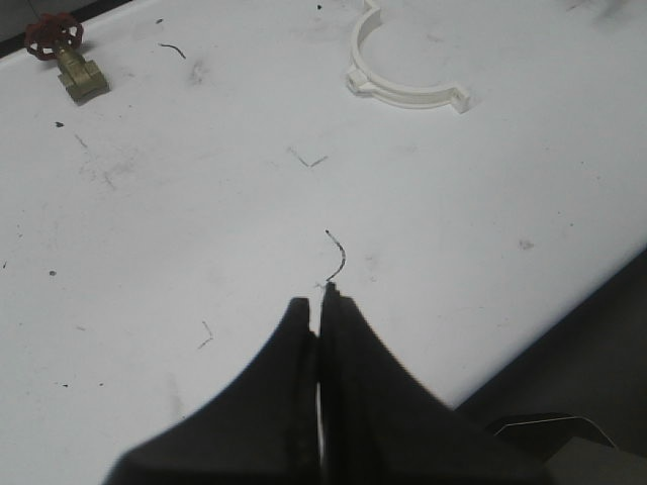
does the spot at (228,178) sit further than 800 mm away from the lens
(a) No (b) Yes
a
does the spot at (117,444) sit further than 200 mm away from the lens
(a) No (b) Yes
b
does the spot at (450,107) sit further than 210 mm away from the lens
(a) Yes (b) No
a
does the spot at (509,155) sit further than 200 mm away from the lens
(a) No (b) Yes
b
does the spot at (221,351) sit further than 150 mm away from the lens
(a) No (b) Yes
b
does the spot at (385,71) sit further than 640 mm away from the lens
(a) No (b) Yes
a
How far is the spot at (536,201) from where the picture was taken?
(a) 271 mm (b) 187 mm (c) 392 mm
c
Find the real distance, not the image one, between the spot at (117,444) and the spot at (221,351).
(a) 386 mm (b) 138 mm (c) 82 mm (d) 231 mm
c
